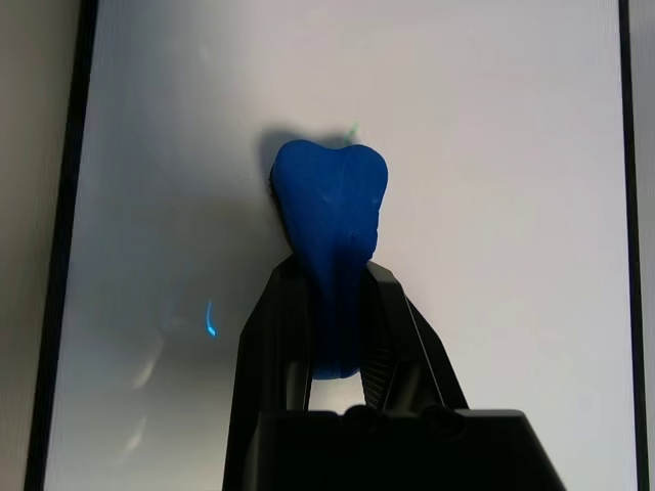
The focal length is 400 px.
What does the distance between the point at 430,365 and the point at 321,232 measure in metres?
0.053

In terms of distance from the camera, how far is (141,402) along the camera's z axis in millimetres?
147

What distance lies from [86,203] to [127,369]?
0.062m

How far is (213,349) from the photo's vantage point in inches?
6.04

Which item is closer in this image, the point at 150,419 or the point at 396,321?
the point at 396,321

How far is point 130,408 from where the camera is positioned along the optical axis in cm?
14.6

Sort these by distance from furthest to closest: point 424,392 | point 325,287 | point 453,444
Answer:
point 325,287, point 424,392, point 453,444

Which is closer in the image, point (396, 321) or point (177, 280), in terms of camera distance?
point (396, 321)

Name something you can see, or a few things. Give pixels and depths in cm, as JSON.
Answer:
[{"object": "blue eraser", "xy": [330, 220], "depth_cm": 12.5}]

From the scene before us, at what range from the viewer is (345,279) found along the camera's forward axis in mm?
125

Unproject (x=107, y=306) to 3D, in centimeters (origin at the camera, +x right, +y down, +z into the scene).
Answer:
(-7.8, 2.2, 14.5)

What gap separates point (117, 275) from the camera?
0.146m

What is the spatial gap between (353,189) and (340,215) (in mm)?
10

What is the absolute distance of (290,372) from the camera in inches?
3.40

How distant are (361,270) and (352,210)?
0.76 inches

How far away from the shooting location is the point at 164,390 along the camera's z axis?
5.86 inches

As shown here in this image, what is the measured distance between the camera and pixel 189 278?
0.152 metres

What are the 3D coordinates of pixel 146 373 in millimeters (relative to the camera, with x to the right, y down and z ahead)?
(-65, 47, 147)
